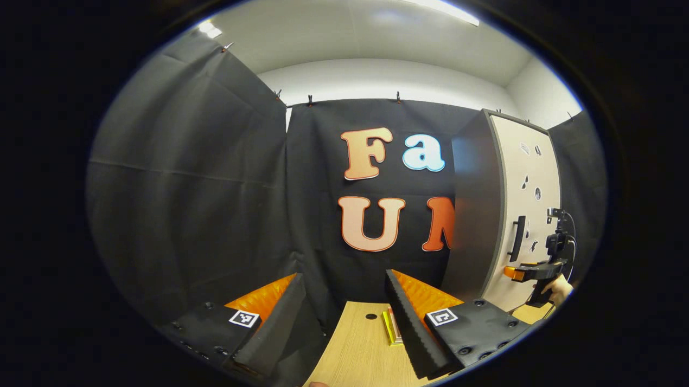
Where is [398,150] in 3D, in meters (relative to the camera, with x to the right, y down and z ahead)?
(0.294, -0.264, 0.889)

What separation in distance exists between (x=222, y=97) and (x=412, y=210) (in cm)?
101.1

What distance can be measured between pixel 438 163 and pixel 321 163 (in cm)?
64.8

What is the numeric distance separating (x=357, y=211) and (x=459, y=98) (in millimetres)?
1289

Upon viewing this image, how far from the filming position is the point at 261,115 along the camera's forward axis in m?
0.673

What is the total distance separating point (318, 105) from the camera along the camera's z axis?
38.30 inches

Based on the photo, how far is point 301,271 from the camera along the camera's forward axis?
855mm

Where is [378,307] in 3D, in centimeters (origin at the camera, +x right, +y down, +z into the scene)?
(18.6, 69.8, 74.0)

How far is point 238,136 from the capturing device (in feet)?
1.766

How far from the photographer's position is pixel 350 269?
35.10 inches

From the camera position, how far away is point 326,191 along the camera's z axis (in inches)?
36.91

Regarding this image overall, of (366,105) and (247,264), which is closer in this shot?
(247,264)

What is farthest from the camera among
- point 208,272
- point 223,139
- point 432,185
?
point 432,185

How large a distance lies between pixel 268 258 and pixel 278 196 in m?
0.347

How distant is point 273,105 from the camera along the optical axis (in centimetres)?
76.6

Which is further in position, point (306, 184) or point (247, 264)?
point (306, 184)

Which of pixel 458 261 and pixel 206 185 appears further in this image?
pixel 458 261

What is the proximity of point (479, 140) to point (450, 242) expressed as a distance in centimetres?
60.4

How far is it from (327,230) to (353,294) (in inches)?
19.05

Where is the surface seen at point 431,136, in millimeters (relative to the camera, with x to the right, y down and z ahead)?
(506, -375, 869)

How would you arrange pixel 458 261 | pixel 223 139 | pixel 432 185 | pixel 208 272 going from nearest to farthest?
1. pixel 208 272
2. pixel 223 139
3. pixel 458 261
4. pixel 432 185

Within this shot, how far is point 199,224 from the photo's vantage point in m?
0.360

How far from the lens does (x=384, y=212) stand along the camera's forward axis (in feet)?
2.822
